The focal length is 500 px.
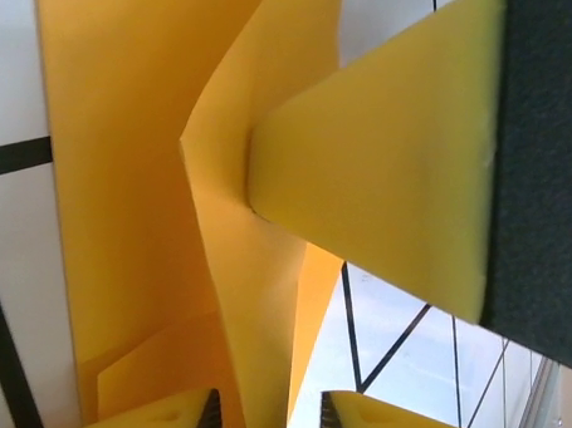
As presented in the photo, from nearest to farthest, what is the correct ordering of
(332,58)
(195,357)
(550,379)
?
(195,357), (332,58), (550,379)

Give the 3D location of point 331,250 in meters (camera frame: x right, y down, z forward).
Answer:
(0.006, 0.005, 0.064)

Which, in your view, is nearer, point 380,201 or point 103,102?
point 380,201

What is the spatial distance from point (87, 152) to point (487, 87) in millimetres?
61

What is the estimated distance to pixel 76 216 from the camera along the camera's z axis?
3.14 inches

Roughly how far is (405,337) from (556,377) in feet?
1.56

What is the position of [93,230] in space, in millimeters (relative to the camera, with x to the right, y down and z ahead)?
(-33, 3, 83)

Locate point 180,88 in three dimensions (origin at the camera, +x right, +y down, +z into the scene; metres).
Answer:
(-0.021, -0.025, 0.098)

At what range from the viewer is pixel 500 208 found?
1.96 inches

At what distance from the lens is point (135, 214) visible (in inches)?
3.54

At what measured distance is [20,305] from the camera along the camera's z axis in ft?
0.24

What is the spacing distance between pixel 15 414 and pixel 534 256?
74 millimetres

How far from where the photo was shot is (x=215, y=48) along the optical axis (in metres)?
0.11

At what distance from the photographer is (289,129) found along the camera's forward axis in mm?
69

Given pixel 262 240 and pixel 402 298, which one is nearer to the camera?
pixel 262 240

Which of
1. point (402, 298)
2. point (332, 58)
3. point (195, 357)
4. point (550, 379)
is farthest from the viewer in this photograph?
point (550, 379)

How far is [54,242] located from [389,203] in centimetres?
5.3

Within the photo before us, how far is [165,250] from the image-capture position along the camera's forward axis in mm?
96

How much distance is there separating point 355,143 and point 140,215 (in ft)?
0.16

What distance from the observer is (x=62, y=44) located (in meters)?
0.08

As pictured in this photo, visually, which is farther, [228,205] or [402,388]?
[402,388]

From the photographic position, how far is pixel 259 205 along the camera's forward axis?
76 mm

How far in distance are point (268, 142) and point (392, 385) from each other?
0.15m
